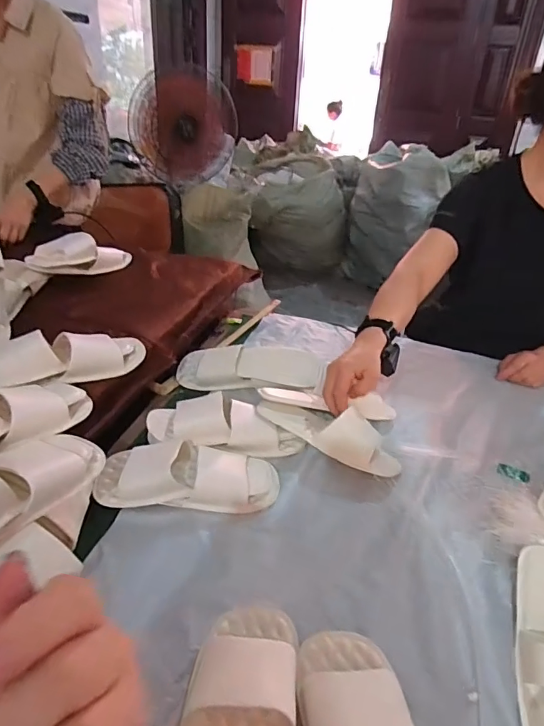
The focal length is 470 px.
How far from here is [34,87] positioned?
43.76 inches

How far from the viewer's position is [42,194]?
114.5cm

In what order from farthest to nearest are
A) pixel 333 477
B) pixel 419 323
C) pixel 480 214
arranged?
pixel 419 323 > pixel 480 214 > pixel 333 477

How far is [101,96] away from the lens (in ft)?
3.774

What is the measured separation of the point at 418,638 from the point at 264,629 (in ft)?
0.541

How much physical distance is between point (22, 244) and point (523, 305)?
3.922ft

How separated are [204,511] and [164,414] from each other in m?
0.163

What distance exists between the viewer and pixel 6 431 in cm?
53.1

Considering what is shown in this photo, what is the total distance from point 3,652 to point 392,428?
714mm

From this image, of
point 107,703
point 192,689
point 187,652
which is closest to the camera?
point 107,703

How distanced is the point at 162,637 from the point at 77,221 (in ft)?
3.621

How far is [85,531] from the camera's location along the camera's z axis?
22.83 inches

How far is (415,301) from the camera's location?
0.893 metres

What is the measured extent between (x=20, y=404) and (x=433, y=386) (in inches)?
28.21

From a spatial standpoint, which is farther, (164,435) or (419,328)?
(419,328)

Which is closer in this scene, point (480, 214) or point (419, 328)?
point (480, 214)

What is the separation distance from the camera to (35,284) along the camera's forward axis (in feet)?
2.979

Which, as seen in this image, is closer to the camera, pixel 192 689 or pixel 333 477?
pixel 192 689

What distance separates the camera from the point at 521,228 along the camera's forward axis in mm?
1031

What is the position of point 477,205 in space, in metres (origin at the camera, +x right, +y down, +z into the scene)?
(0.449, -0.344, 1.030)

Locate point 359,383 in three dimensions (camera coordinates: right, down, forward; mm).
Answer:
(138, 32, 742)

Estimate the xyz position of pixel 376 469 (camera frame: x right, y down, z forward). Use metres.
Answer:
(0.149, 0.152, 0.676)

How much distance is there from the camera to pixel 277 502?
2.095 ft
